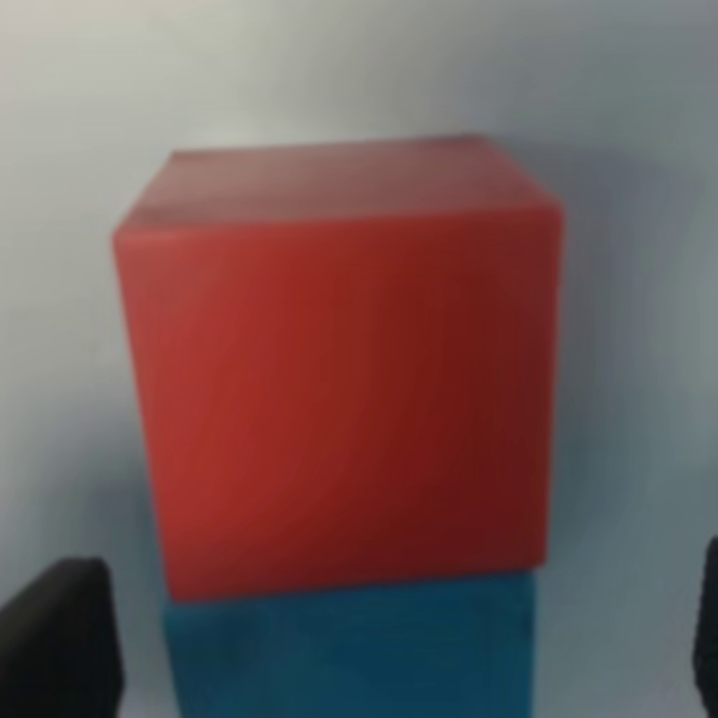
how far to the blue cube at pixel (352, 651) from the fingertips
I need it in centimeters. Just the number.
2.1
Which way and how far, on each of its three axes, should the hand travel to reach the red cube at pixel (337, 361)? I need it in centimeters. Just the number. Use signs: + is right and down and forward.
[-0.6, -4.0, -1.8]
